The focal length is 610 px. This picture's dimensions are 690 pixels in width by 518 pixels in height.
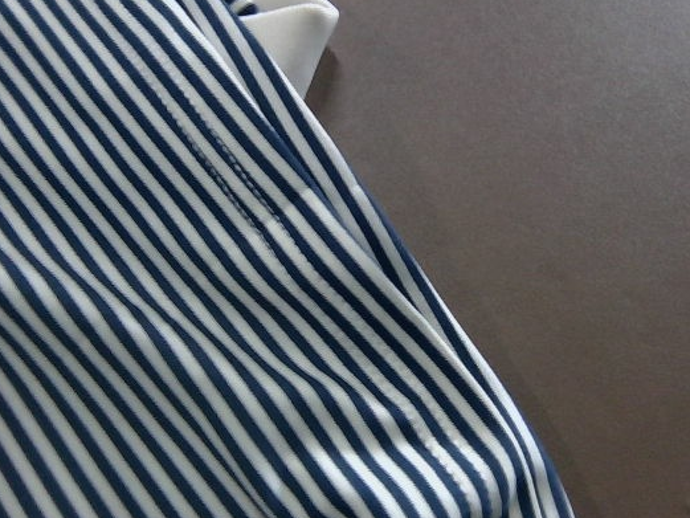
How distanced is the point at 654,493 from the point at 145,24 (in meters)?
0.190

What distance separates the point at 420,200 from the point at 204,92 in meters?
0.070

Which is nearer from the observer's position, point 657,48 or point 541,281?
point 541,281

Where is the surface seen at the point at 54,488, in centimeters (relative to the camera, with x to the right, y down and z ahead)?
(-6.7, 5.3, 14.1)

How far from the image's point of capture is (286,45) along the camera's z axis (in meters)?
0.178

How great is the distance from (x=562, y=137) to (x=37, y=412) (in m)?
0.167

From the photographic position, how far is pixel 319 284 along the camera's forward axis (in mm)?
159

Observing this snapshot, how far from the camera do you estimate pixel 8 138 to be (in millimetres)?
164

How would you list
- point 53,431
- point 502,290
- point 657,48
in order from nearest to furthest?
point 53,431 < point 502,290 < point 657,48

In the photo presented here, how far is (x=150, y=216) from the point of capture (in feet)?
0.529

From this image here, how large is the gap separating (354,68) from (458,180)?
0.050m

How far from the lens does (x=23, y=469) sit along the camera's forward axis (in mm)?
142

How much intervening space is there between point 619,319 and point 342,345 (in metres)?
0.082

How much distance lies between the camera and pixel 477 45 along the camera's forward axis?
0.201m

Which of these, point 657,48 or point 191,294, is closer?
point 191,294

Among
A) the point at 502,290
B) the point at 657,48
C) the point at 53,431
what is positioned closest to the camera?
the point at 53,431

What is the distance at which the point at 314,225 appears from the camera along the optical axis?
6.36 inches

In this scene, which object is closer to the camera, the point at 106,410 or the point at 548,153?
the point at 106,410

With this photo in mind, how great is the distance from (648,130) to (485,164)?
0.056m

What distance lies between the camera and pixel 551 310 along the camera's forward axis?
6.95 inches

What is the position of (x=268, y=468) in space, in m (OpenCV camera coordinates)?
(-0.018, 0.049, 0.143)

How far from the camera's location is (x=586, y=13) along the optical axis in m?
0.208

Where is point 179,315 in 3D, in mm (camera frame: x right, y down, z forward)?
(-42, 14, 154)
